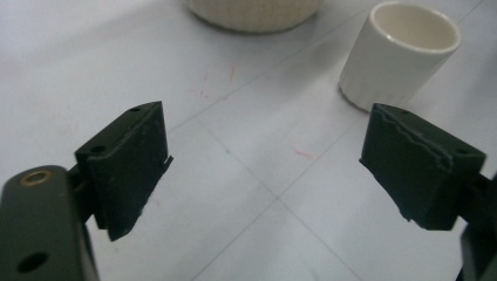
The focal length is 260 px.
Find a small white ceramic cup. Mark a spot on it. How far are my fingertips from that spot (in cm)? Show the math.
Where the fingertips would meet: pixel (259, 129), depth ≈ 10.8 cm
Small white ceramic cup: pixel (397, 73), depth ≈ 18.0 cm
Ahead = object depth - fingertip depth = 18.0 - 10.8 = 7.2 cm
Right of the fingertips ≈ 10.1 cm
Down from the fingertips ≈ -4.3 cm
Total distance = √(ahead² + right² + down²) = √(7.2² + 10.1² + (-4.3)²) = 13.1 cm
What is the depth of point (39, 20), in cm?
25.5
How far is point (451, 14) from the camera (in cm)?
32.5
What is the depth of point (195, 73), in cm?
23.2
